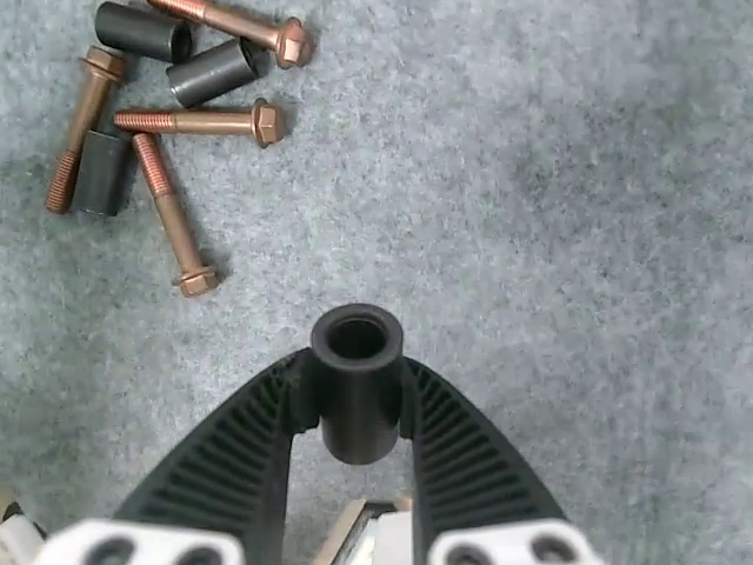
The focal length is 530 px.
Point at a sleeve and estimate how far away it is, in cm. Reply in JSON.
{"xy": [358, 429], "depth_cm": 12.0}
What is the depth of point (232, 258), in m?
0.243
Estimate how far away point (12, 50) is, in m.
0.239
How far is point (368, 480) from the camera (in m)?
0.250
